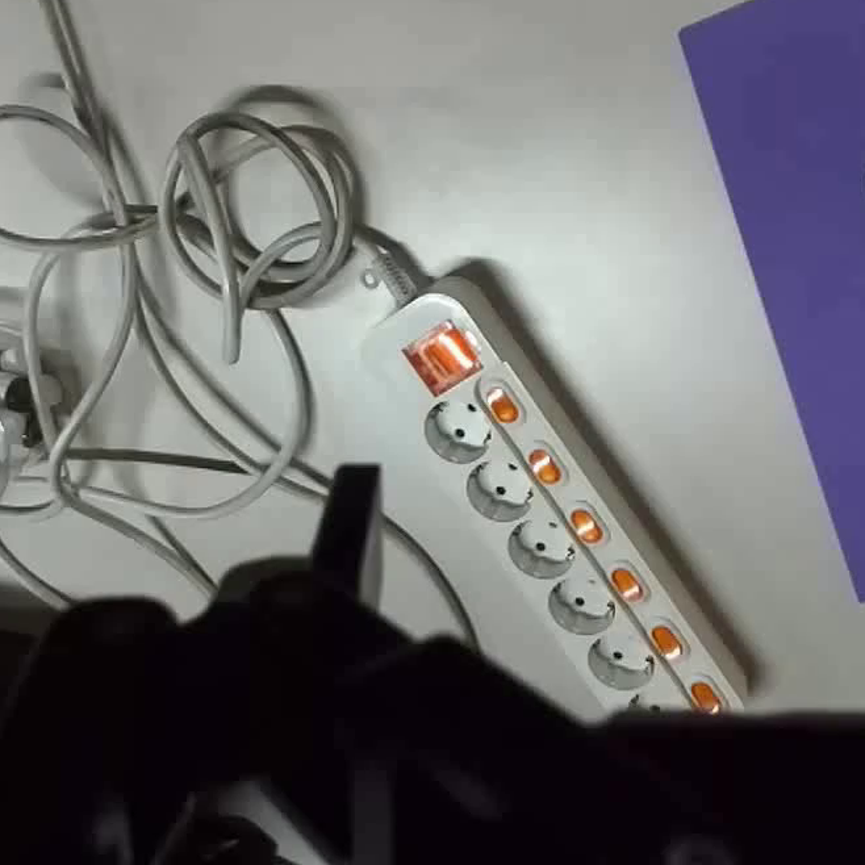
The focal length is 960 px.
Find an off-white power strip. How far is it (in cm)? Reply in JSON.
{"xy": [539, 505], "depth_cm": 53.4}
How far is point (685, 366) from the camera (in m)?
0.526
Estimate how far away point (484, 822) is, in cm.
8.1
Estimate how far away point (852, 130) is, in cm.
46.1
